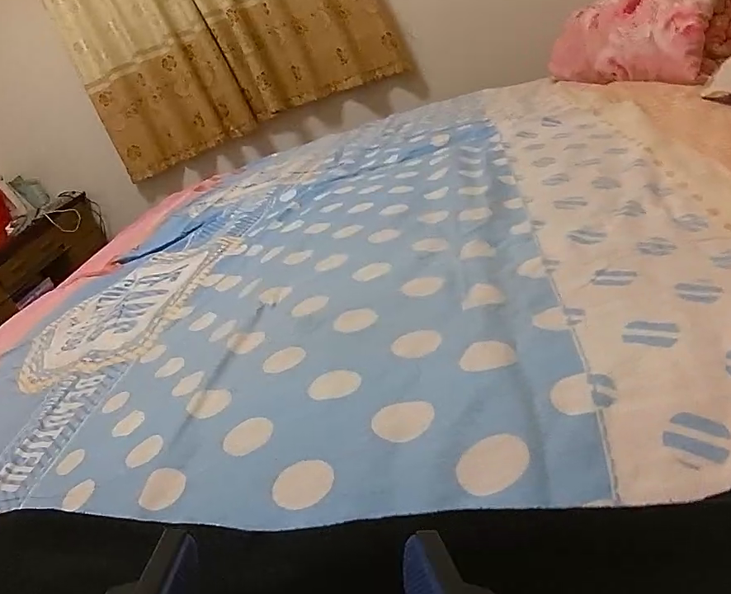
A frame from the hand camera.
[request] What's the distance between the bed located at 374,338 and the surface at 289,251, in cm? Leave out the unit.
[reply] 24.6
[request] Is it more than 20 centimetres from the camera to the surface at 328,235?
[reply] yep
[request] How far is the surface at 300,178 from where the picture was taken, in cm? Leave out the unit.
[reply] 92.7
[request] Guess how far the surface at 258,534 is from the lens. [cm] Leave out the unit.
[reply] 17.7
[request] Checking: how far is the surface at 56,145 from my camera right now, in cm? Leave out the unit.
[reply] 238.4
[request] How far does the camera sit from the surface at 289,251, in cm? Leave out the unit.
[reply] 53.6
